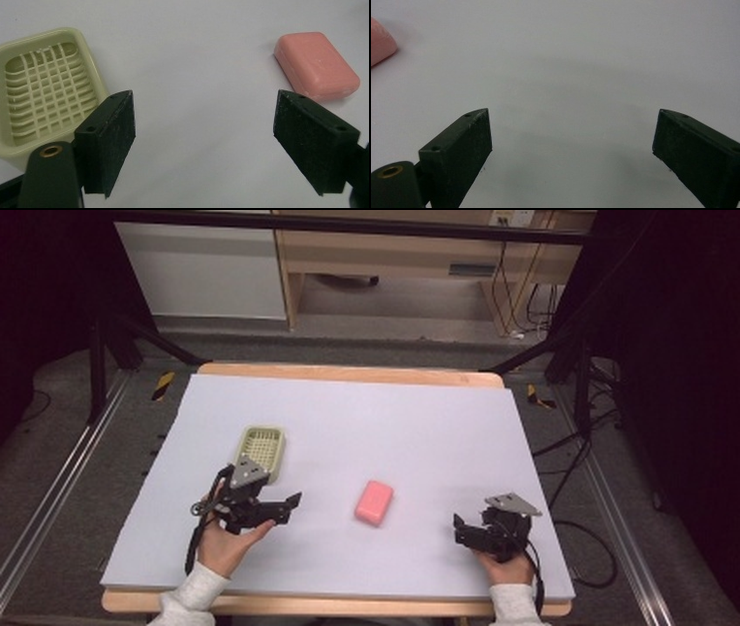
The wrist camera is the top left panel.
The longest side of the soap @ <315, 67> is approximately 3.3 inches.
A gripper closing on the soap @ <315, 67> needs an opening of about 2.3 inches.
